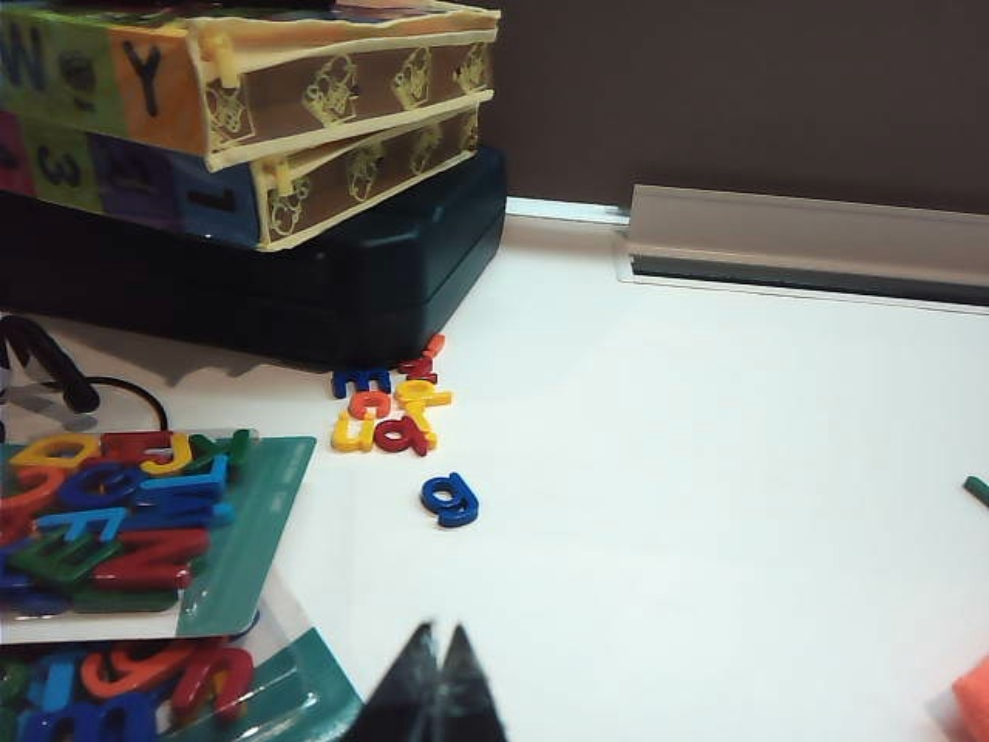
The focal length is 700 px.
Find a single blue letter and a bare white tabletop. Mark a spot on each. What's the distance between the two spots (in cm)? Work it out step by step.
Single blue letter: pixel (450, 498), depth ≈ 34.4 cm
Bare white tabletop: pixel (696, 512), depth ≈ 34.8 cm
Difference across the image ≈ 12.2 cm
Depth difference = 34.8 - 34.4 = 0.4 cm
Straight-line distance = sqrt(difference across the image^2 + depth difference^2) = sqrt(12.2^2 + 0.4^2) = 12.2 cm
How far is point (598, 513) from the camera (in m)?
0.342
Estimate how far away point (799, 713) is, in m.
0.257
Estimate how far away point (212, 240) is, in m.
0.381
